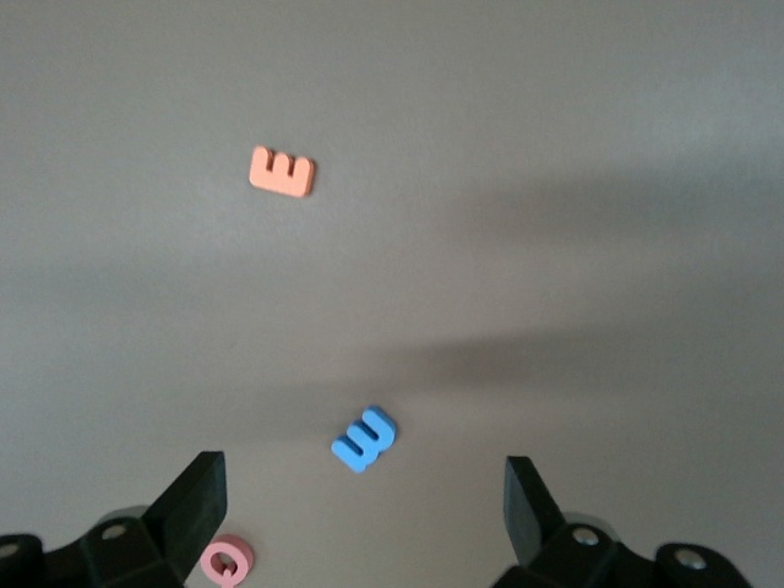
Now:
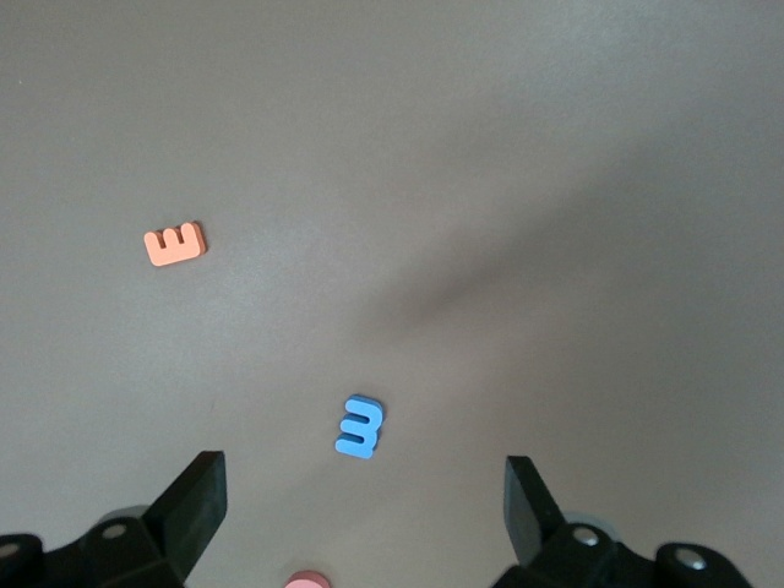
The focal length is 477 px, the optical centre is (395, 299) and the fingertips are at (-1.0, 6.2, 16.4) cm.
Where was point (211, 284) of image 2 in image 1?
[295, 229]
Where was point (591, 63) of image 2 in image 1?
out of view
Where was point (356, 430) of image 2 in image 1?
[359, 440]
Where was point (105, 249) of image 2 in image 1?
[210, 139]
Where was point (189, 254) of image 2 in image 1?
[290, 189]
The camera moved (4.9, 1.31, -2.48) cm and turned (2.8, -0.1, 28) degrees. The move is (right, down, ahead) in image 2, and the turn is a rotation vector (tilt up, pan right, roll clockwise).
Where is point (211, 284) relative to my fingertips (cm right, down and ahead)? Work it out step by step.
Same point in image 1: (295, 229)
Lens distortion: small
Without the rotation = (295, 229) rotated by (-2.8, 0.1, -28) degrees = (281, 306)
Parallax in x = 281 - 211 = 70 px
Pixels from centre = 281 - 395 = -114 px
Depth = (focal length * move right - pixels from centre * move ahead) / parallax = (477 * 4.9 - (-114) * (-2.48)) / 70 = (2337.3 - 282.72) / 70 = 2054.58 / 70 = 29.4 cm
Right of the camera: about -11.5 cm
Down from the camera: about -0.9 cm
Offset = (right, down, depth) - fingertips = (-11.5, -0.9, 29.4) - (-1.0, 6.2, 16.4) = (-10.5, -7.1, 13.0) cm
Between the fingers? no
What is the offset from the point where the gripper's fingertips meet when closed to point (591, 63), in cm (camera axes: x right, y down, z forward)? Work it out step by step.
Same point in image 1: out of view, so can't triangulate
Depth: about 25.8 cm
Right of the camera: about 10.7 cm
Down from the camera: about -12.9 cm
Offset = (right, down, depth) - fingertips = (10.7, -12.9, 25.8) - (-1.0, 6.2, 16.4) = (11.7, -19.1, 9.4) cm
Between the fingers? no
